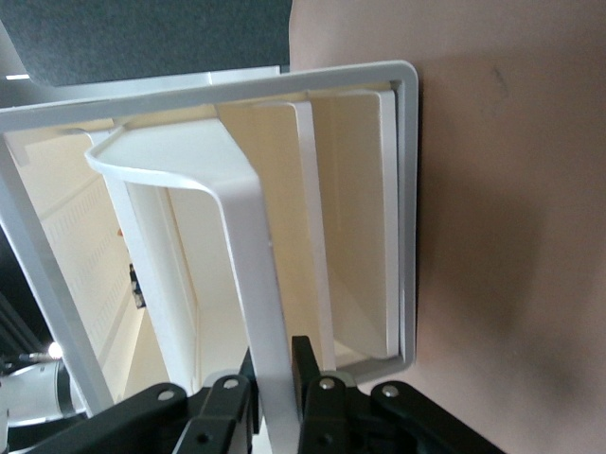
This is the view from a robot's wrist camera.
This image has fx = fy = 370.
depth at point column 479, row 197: 229 millimetres
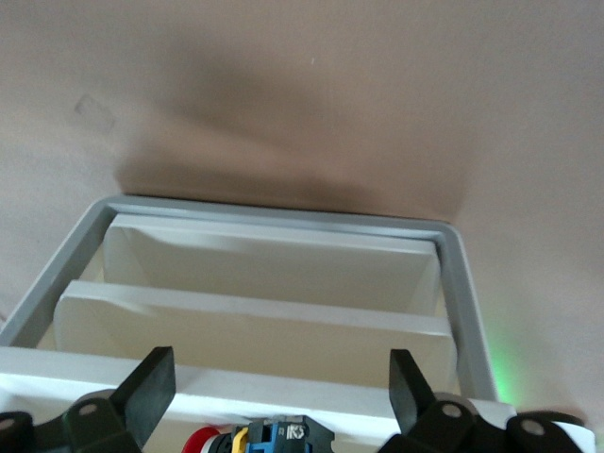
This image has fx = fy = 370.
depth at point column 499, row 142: 221 millimetres
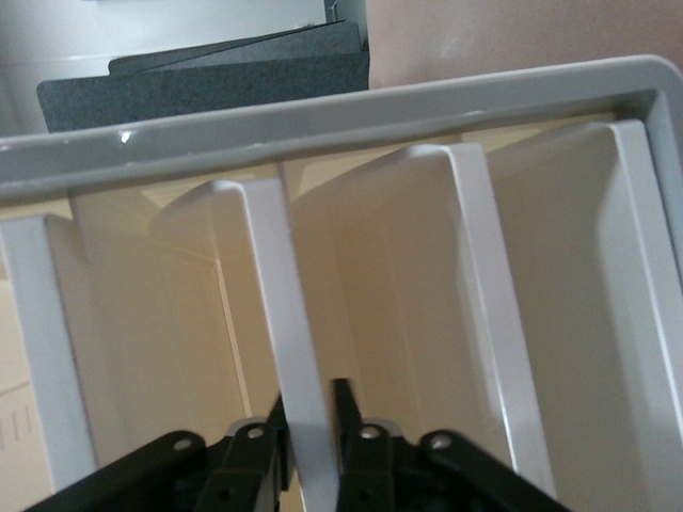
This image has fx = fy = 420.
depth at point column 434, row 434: 116 millimetres
